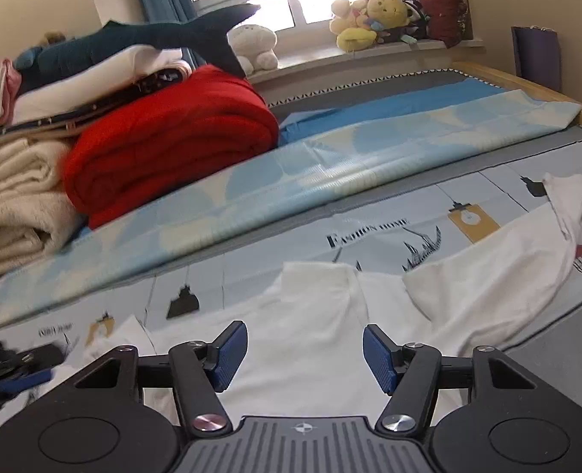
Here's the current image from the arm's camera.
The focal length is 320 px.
depth of the surface at (165, 47) - 74.6 centimeters
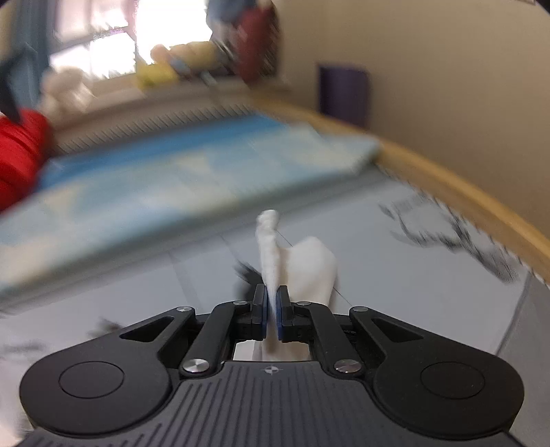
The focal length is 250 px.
depth of the surface at (322, 99) - 89.2 centimeters
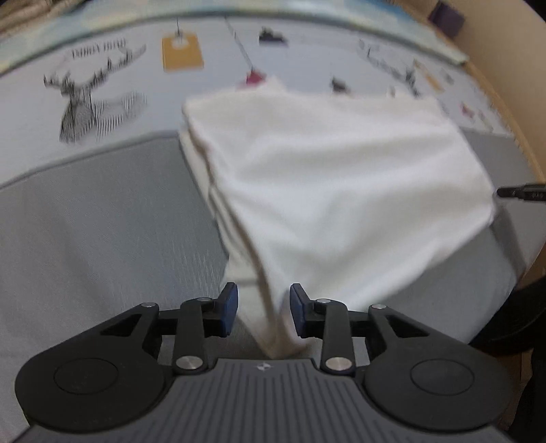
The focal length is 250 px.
depth of the surface at (204, 126) - 23.7 centimeters
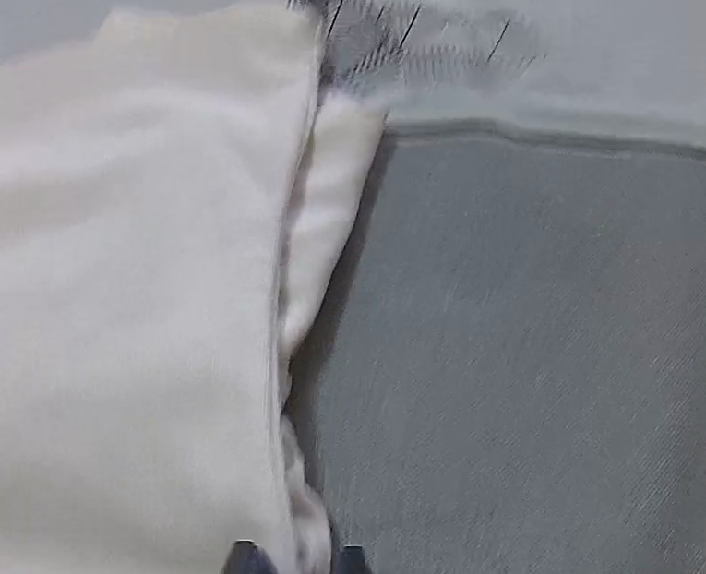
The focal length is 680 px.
depth of the surface at (510, 512) - 19.1 centimeters
